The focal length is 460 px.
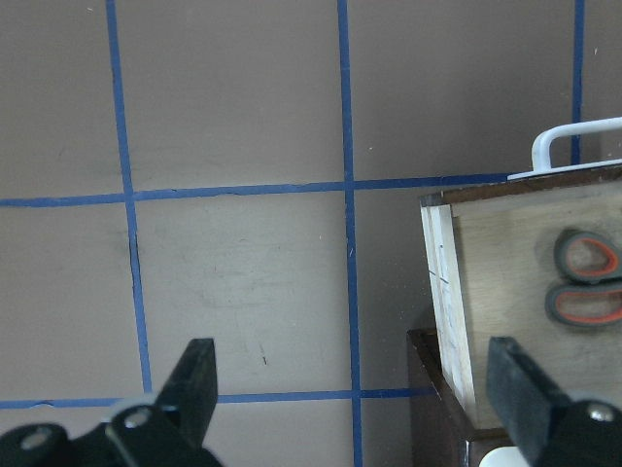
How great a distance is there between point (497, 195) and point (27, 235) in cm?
47.8

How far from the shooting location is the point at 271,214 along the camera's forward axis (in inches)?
19.20

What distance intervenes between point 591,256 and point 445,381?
156mm

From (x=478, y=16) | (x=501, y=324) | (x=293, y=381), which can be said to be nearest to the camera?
(x=501, y=324)

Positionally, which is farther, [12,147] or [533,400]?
[12,147]

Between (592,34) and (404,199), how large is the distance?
0.824 ft

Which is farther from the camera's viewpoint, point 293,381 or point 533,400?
point 293,381

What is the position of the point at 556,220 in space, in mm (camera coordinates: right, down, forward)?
(192, -10, 367)

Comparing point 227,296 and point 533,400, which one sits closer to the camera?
point 533,400

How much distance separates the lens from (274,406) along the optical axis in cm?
51.3

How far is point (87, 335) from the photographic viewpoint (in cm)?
50.8

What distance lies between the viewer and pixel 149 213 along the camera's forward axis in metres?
0.490

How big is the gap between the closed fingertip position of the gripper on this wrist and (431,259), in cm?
22.1

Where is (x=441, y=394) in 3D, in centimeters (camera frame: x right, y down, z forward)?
(9.6, 12.7, 35.5)

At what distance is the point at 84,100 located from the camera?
1.561 feet

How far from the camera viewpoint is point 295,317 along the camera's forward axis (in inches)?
19.72

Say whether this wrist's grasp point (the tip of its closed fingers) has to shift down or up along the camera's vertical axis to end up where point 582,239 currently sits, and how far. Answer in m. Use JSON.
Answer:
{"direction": "up", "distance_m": 0.033}

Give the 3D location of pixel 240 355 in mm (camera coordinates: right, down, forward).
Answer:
(-87, 137, 507)

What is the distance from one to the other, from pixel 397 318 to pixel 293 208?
0.165 meters

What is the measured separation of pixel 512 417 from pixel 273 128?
1.312 ft

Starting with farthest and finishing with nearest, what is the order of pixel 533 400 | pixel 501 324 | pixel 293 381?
pixel 293 381 → pixel 501 324 → pixel 533 400

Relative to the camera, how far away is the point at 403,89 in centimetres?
46.9

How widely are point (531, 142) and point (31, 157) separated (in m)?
0.529

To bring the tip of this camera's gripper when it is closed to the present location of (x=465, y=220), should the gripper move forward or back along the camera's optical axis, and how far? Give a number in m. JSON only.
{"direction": "forward", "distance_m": 0.207}

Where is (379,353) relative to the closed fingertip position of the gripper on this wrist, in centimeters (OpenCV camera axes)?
(5.6, 9.6, 34.5)

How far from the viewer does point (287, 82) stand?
47.0 cm

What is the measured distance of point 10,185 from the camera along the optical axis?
0.488 m
